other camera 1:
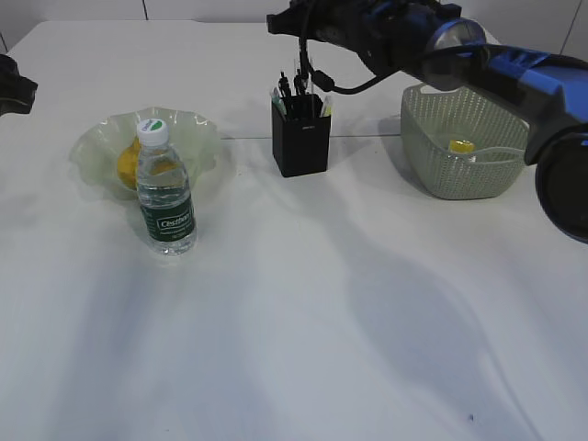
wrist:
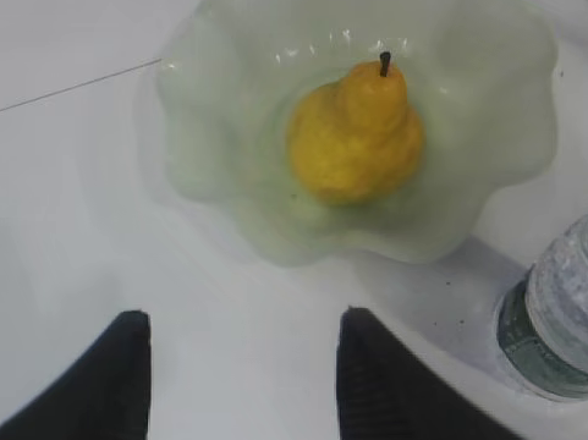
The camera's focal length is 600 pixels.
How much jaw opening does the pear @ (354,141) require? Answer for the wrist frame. 7.3 centimetres.
